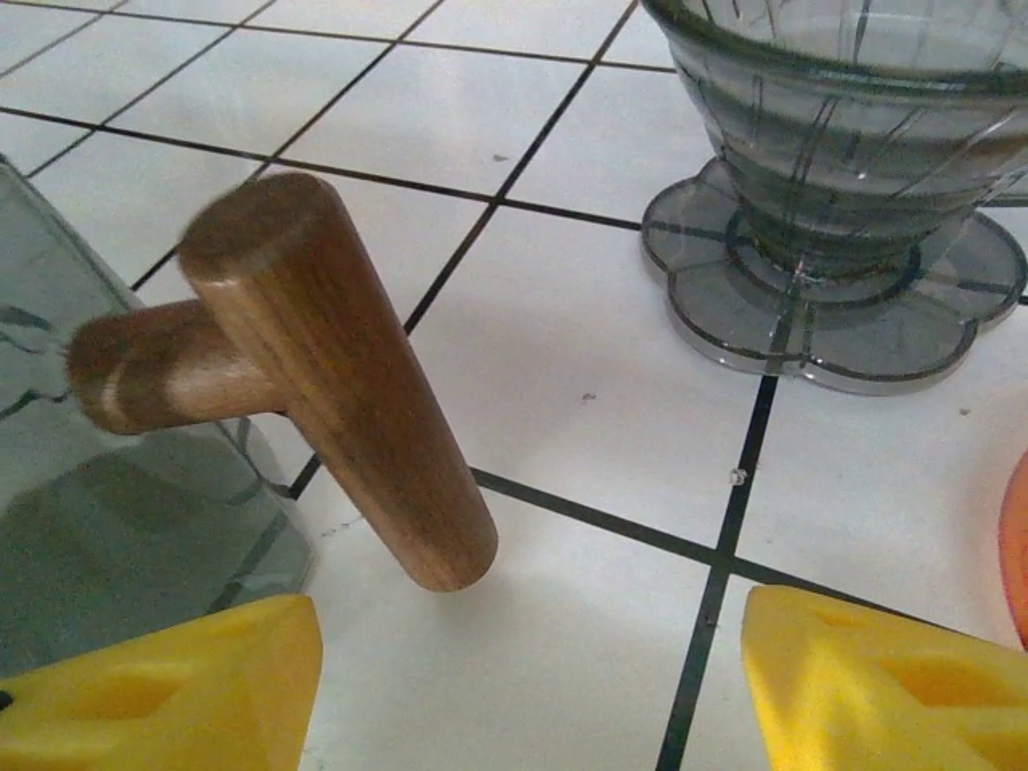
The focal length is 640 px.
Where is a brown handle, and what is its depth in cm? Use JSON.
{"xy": [273, 256], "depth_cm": 6.5}
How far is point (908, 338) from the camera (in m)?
0.15
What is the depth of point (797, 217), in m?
0.14
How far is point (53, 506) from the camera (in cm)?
8.5
